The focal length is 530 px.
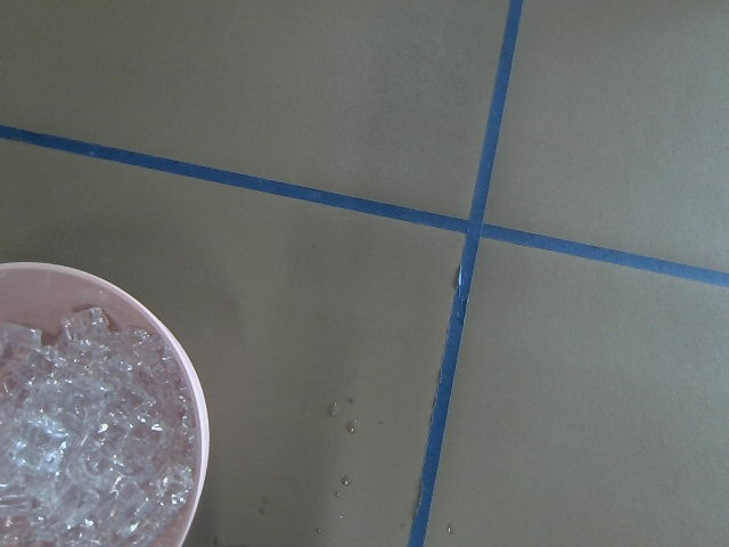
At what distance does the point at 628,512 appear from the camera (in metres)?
0.360

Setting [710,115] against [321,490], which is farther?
[710,115]

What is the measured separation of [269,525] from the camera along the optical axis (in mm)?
357

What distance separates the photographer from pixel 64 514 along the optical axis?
0.303 metres

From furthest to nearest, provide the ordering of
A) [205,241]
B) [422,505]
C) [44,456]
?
[205,241]
[422,505]
[44,456]

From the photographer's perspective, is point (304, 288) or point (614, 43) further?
point (614, 43)

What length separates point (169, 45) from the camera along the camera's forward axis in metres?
0.405

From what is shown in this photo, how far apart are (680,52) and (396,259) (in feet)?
0.903

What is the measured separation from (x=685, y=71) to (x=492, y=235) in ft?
0.660

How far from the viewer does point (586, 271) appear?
0.383 metres

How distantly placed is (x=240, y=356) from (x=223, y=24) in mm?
255

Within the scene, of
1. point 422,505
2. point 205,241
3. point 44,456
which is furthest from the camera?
point 205,241

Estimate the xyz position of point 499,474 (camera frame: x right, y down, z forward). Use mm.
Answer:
(92, 140, 363)

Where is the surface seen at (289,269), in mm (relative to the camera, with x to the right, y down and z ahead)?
(-55, -2, 381)

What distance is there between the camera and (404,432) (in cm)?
36.6

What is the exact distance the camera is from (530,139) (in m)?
0.397

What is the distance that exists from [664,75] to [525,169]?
134 millimetres

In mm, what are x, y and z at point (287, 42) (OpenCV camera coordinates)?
(-60, -177, 406)

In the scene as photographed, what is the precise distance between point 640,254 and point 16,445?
42.6 centimetres

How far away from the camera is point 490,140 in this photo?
0.396 metres

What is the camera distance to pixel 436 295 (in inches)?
14.95

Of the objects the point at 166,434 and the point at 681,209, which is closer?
the point at 166,434

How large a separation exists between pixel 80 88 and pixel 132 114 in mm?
46
